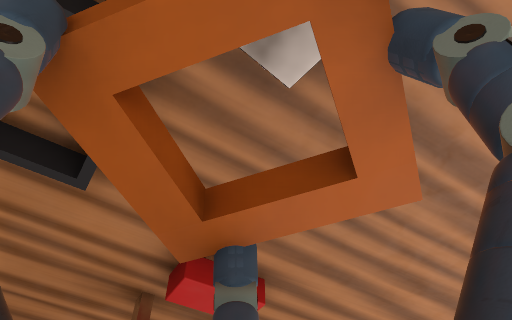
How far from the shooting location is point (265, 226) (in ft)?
0.520

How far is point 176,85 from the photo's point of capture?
0.377 m

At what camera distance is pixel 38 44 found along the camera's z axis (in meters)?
0.093

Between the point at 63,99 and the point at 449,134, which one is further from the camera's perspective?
the point at 449,134

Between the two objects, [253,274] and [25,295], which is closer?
[253,274]

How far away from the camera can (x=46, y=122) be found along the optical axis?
40.3cm

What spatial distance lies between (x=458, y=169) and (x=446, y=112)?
8.2cm

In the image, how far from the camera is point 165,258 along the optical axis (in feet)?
1.787

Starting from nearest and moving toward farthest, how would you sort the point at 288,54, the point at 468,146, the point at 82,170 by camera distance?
the point at 288,54, the point at 82,170, the point at 468,146

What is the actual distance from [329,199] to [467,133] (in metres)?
0.328

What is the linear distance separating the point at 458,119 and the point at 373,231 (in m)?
0.177

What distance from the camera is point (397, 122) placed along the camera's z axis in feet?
0.420

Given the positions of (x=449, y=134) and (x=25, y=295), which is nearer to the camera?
(x=449, y=134)

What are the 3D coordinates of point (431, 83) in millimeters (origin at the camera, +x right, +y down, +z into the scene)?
(45, -20, 106)

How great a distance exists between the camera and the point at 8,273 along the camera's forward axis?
1.848 ft

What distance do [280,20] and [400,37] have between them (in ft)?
0.104

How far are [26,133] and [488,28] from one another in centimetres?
42.3

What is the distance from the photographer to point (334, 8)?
0.105m

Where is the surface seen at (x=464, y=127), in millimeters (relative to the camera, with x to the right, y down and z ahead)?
(209, -33, 411)

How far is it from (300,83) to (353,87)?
0.262 meters

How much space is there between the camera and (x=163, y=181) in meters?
0.142

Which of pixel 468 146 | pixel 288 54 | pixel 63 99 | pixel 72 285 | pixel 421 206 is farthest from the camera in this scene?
pixel 72 285

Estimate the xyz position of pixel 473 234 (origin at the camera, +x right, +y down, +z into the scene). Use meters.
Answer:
(0.275, 0.094, 0.518)
